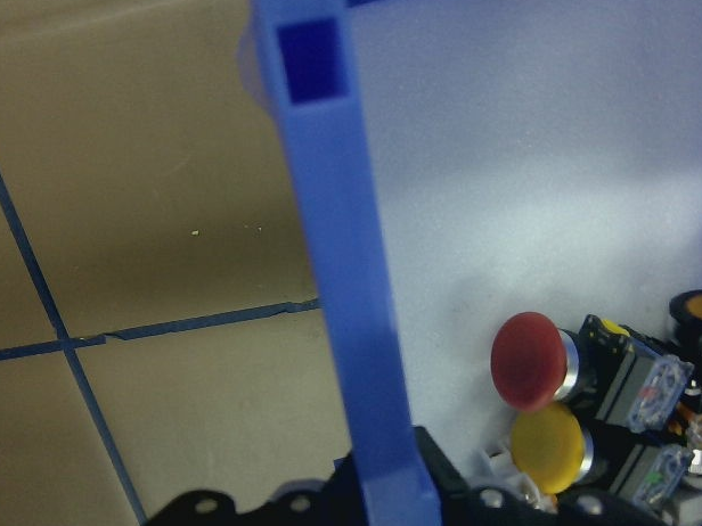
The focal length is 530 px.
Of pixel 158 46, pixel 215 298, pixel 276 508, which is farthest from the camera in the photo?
pixel 215 298

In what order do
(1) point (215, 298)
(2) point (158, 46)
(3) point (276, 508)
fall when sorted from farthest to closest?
(1) point (215, 298)
(2) point (158, 46)
(3) point (276, 508)

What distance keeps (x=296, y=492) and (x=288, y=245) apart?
305mm

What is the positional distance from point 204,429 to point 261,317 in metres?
0.13

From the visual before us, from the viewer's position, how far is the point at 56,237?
0.41 metres

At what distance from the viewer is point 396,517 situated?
107 mm

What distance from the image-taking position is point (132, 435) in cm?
47.4

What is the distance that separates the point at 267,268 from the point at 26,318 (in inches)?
8.15

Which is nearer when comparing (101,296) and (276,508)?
(276,508)

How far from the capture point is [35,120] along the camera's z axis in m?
0.38

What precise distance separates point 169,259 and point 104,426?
177 millimetres

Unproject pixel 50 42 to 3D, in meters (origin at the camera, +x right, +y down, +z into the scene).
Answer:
(-0.206, -0.152, 0.363)

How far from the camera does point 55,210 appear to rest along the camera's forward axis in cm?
40.4

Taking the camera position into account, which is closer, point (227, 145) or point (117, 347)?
point (227, 145)

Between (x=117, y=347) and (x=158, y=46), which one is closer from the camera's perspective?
(x=158, y=46)

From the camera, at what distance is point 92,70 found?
0.37 meters

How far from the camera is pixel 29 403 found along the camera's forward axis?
18.33 inches

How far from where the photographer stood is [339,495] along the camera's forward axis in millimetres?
112

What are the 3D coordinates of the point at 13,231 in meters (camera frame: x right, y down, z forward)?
(-0.263, -0.024, 0.411)

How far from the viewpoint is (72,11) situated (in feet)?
1.17

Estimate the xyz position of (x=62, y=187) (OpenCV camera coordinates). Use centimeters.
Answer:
(-21.7, -5.7, 39.8)

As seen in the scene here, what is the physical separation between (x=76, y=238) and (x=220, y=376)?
159 millimetres
